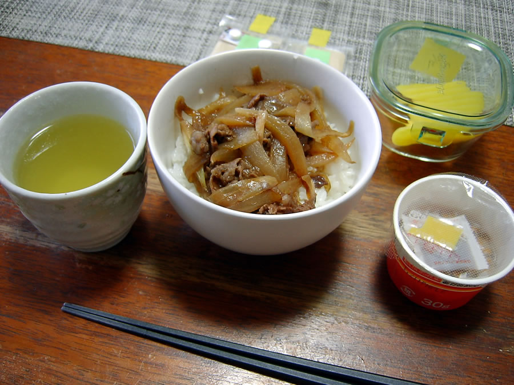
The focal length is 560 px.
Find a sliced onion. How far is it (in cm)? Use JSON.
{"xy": [241, 190], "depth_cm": 30.1}
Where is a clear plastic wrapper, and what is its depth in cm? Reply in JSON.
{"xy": [274, 41], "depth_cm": 45.4}
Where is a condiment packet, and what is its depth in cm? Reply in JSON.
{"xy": [444, 243], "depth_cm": 30.9}
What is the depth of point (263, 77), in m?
0.359
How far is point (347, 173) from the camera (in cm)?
32.8
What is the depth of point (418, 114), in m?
0.353
